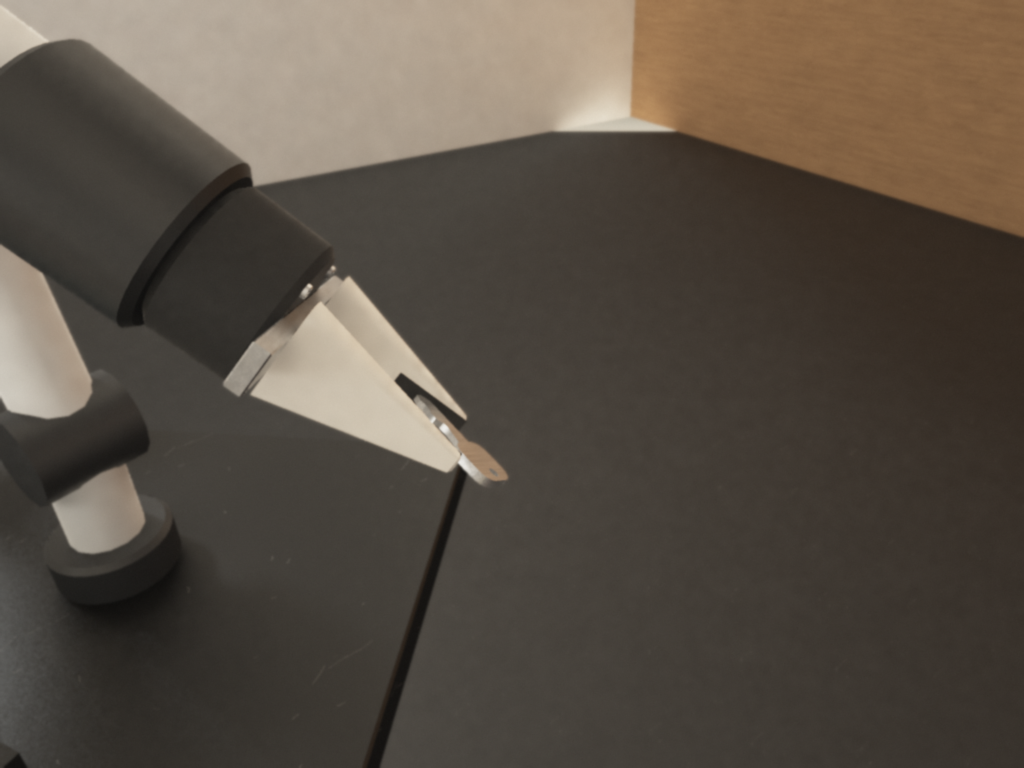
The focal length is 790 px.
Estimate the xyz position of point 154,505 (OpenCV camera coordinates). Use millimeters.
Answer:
(-270, 92, 599)

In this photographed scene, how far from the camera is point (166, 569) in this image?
1.902 feet

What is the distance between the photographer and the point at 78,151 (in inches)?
8.48

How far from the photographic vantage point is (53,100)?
8.47 inches

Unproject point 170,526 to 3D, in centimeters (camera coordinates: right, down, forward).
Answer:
(-25.1, 10.5, 58.4)

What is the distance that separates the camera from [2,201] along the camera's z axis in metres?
0.218

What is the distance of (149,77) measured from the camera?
3323 mm

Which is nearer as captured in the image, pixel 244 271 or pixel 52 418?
pixel 244 271

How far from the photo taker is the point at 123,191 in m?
0.218

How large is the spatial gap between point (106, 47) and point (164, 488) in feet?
10.519

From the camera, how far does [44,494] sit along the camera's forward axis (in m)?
0.503

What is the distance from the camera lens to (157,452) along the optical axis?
718mm

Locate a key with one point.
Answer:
[468,450]

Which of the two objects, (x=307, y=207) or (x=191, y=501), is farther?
(x=307, y=207)

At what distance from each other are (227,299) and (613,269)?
2597 millimetres

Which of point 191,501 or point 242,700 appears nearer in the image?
point 242,700

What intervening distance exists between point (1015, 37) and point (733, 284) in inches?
51.64

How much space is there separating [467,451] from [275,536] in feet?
1.311
